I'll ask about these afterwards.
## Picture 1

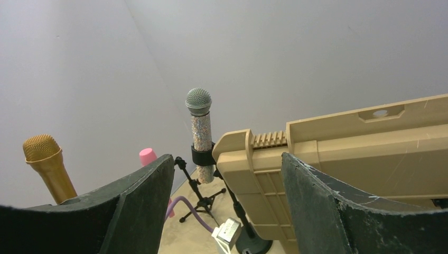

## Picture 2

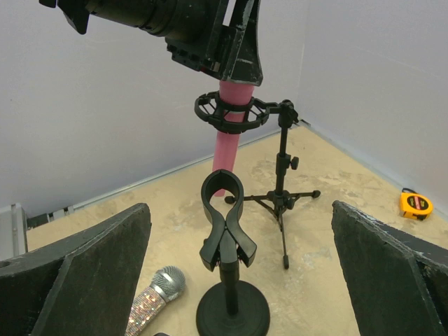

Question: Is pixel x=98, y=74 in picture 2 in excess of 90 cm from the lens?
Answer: No

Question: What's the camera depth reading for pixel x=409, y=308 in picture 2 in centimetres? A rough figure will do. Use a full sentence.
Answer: The camera sees pixel x=409, y=308 in picture 2 at a depth of 8 cm.

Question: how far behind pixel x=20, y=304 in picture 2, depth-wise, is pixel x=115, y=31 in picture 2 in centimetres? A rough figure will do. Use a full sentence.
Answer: The depth gap between pixel x=20, y=304 in picture 2 and the farther pixel x=115, y=31 in picture 2 is 50 cm.

